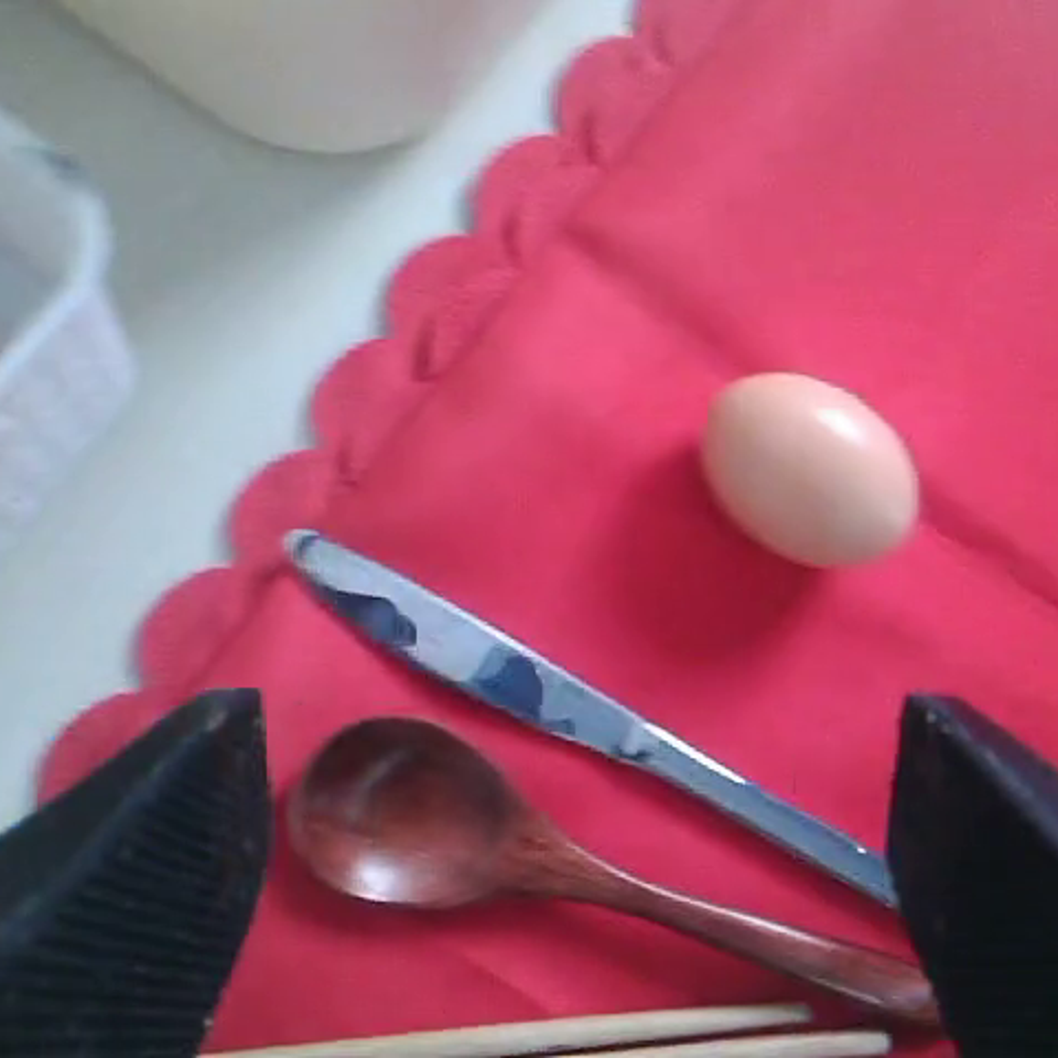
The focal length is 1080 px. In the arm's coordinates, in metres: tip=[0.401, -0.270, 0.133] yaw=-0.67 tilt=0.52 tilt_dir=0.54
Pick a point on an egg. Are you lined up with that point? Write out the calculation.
Egg: pixel (807, 468)
Going straight down, the gripper lands at: (464, 687)
Gap right in the image ≈ 0.076 m
Gap up in the image ≈ 0.051 m
Image right, in the arm's axes = (cos(yaw), sin(yaw)) = (cos(-0.67), sin(-0.67)) = (0.784, -0.621)
Image up, in the arm's axes = (-sin(yaw), cos(yaw)) = (0.621, 0.784)
Move = gap right × image right + gap up × image up = 0.076 × (0.784, -0.621) + 0.051 × (0.621, 0.784) = (0.091, -0.007) m
Goal = tip + move = (0.401, -0.270) + (0.091, -0.007) = (0.492, -0.277) m
Length of the move = √(0.091² + (-0.007)²) = 0.091 m
Lined up (within 0.02 m)? 0.091 ≥ 0.02, so no
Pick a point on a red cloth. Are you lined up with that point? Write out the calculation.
Red cloth: pixel (992, 214)
Going straight down, the gripper lands at: (464, 687)
Gap right in the image ≈ 0.150 m
Gap up in the image ≈ 0.131 m
Image right, in the arm's axes = (cos(yaw), sin(yaw)) = (cos(-0.67), sin(-0.67)) = (0.784, -0.621)
Image up, in the arm's axes = (-sin(yaw), cos(yaw)) = (0.621, 0.784)
Move = gap right × image right + gap up × image up = 0.150 × (0.784, -0.621) + 0.131 × (0.621, 0.784) = (0.199, 0.010) m
Goal = tip + move = (0.401, -0.270) + (0.199, 0.010) = (0.600, -0.260) m
Length of the move = √(0.199² + 0.010²) = 0.199 m
Lined up (within 0.02 m)? 0.199 ≥ 0.02, so no
